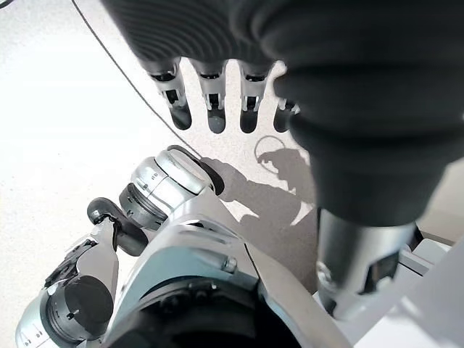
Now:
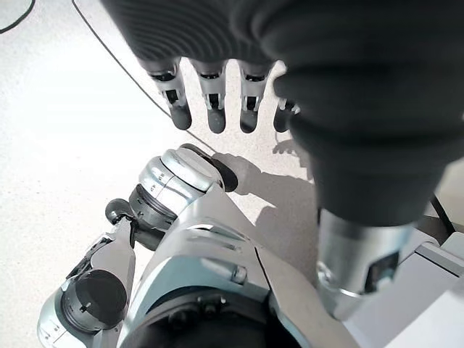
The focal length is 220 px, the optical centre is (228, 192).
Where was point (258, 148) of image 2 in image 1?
[245, 154]
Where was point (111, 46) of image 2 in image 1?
[102, 44]
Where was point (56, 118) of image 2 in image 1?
[38, 112]
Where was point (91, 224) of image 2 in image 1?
[68, 225]
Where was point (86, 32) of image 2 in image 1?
[77, 29]
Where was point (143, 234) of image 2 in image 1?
[125, 237]
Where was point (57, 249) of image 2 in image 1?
[29, 251]
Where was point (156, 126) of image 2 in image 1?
[145, 127]
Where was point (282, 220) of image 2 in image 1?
[266, 225]
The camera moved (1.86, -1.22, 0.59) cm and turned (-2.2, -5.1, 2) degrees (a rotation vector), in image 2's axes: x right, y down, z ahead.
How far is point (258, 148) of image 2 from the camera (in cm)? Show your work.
Match in image 1: (245, 154)
Lens distortion: small
Corrected for the turn = (245, 154) rotated by (2.2, 5.1, -2) degrees = (264, 144)
Parallax in x = 264 - 258 = 6 px, too small to triangulate
Estimated depth ≈ 67.2 cm
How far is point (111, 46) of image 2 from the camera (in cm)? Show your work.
Match in image 1: (102, 44)
Lens distortion: small
Corrected for the turn = (102, 44) rotated by (2.2, 5.1, -2) degrees = (119, 43)
Parallax in x = 119 - 111 = 8 px, too small to triangulate
Estimated depth ≈ 55.9 cm
